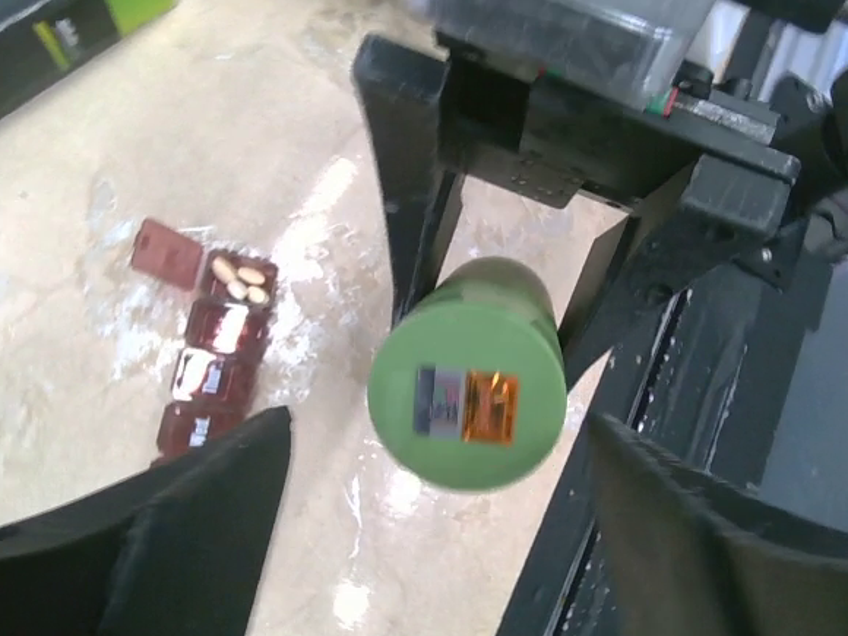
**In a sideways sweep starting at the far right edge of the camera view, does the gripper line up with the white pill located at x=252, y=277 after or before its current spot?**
after

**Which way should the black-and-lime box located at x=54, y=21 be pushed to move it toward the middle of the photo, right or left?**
right

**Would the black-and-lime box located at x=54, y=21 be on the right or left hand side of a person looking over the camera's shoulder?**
left

